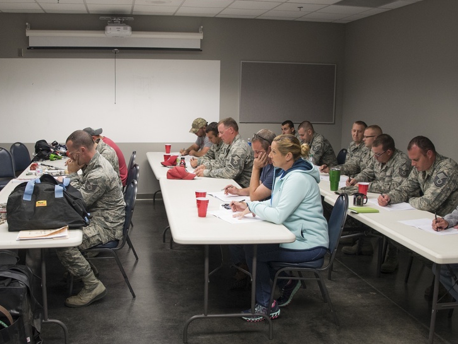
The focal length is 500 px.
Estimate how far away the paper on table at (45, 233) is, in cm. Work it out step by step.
Opposite edges: (17, 237), (68, 231)
Real span ≈ 31.1 cm
Apparent span = √((68 − 17)² + (237 − 231)²) = 51 px
Depth = focal length × real span / apparent span = 500 × 31.1 / 51 = 304.9 cm
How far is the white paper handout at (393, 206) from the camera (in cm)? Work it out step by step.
Opposite edges: (367, 202), (414, 208)
Real span ≈ 36.9 cm
Apparent span = √((414 − 367)² + (208 − 202)²) = 47 px
Depth = focal length × real span / apparent span = 500 × 36.9 / 47 = 392.6 cm
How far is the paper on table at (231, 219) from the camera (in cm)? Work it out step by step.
Opposite edges: (210, 211), (262, 221)
Real span ≈ 36.1 cm
Apparent span = √((262 − 210)² + (221 − 211)²) = 53 px
Depth = focal length × real span / apparent span = 500 × 36.1 / 53 = 340.6 cm
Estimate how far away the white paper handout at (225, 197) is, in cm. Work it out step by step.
Opposite edges: (208, 193), (245, 200)
Real span ≈ 31.6 cm
Apparent span = √((245 − 208)² + (200 − 193)²) = 38 px
Depth = focal length × real span / apparent span = 500 × 31.6 / 38 = 415.8 cm
